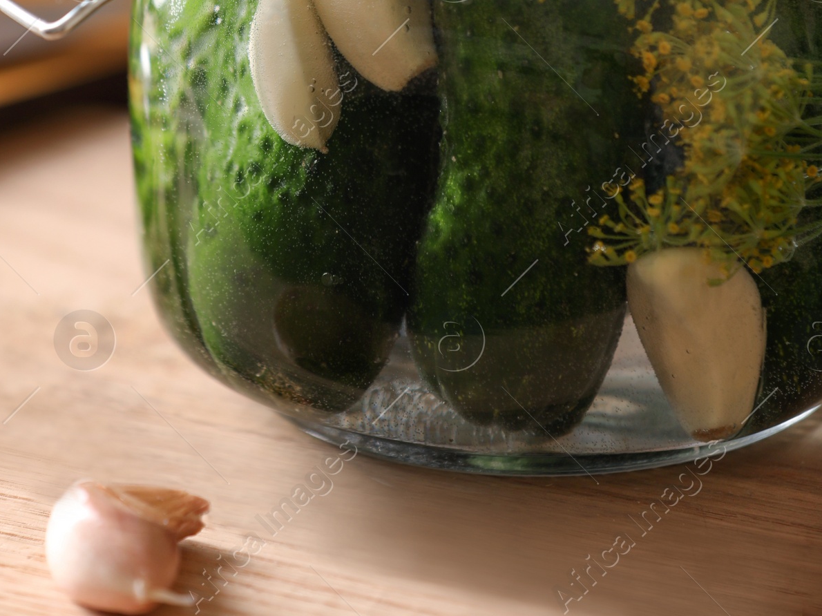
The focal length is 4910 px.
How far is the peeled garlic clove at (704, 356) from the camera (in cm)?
69.3
